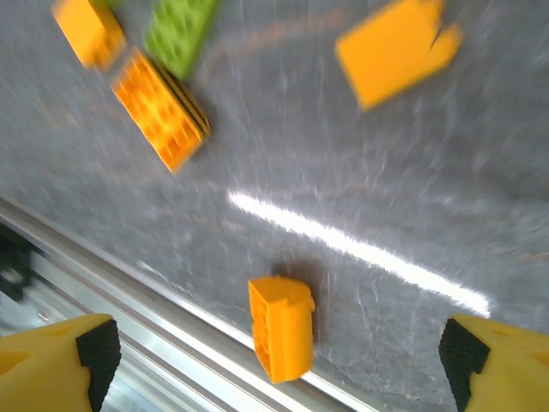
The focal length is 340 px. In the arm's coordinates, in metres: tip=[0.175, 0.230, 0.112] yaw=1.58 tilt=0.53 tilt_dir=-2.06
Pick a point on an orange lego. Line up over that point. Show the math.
Orange lego: at (280, 302)
Where the gripper would land: (362, 236)
Offset right in the picture ≈ -0.032 m
Offset up in the picture ≈ -0.032 m
Picture right, in the arm's axes = (cos(yaw), sin(yaw)) = (cos(1.58), sin(1.58)) = (-0.009, 1.000)
Picture up, in the arm's axes = (-sin(yaw), cos(yaw)) = (-1.000, -0.009)
Move = offset right · picture right + offset up · picture up = -0.032 · (-0.009, 1.000) + (-0.032) · (-1.000, -0.009) = (0.032, -0.032) m
Goal = tip + move = (0.175, 0.230) + (0.032, -0.032) = (0.207, 0.198) m
Length of the move = √(0.032² + (-0.032)²) = 0.045 m
Lined up already (within 0.02 m)? 0.045 ≥ 0.02, so no
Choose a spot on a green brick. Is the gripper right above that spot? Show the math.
Green brick: at (174, 39)
Where the gripper would land: (362, 236)
Offset right in the picture ≈ -0.107 m
Offset up in the picture ≈ 0.105 m
Picture right, in the arm's axes = (cos(yaw), sin(yaw)) = (cos(1.58), sin(1.58)) = (-0.009, 1.000)
Picture up, in the arm's axes = (-sin(yaw), cos(yaw)) = (-1.000, -0.009)
Move = offset right · picture right + offset up · picture up = -0.107 · (-0.009, 1.000) + 0.105 · (-1.000, -0.009) = (-0.104, -0.108) m
Goal = tip + move = (0.175, 0.230) + (-0.104, -0.108) = (0.071, 0.122) m
Length of the move = √((-0.104)² + (-0.108)²) = 0.150 m
Lined up (within 0.02 m)? 0.150 ≥ 0.02, so no
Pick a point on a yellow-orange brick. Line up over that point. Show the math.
Yellow-orange brick: at (90, 27)
Where the gripper would land: (362, 236)
Offset right in the picture ≈ -0.169 m
Offset up in the picture ≈ 0.118 m
Picture right, in the arm's axes = (cos(yaw), sin(yaw)) = (cos(1.58), sin(1.58)) = (-0.009, 1.000)
Picture up, in the arm's axes = (-sin(yaw), cos(yaw)) = (-1.000, -0.009)
Move = offset right · picture right + offset up · picture up = -0.169 · (-0.009, 1.000) + 0.118 · (-1.000, -0.009) = (-0.116, -0.170) m
Goal = tip + move = (0.175, 0.230) + (-0.116, -0.170) = (0.059, 0.060) m
Length of the move = √((-0.116)² + (-0.170)²) = 0.206 m
Lined up already (within 0.02 m)? 0.206 ≥ 0.02, so no
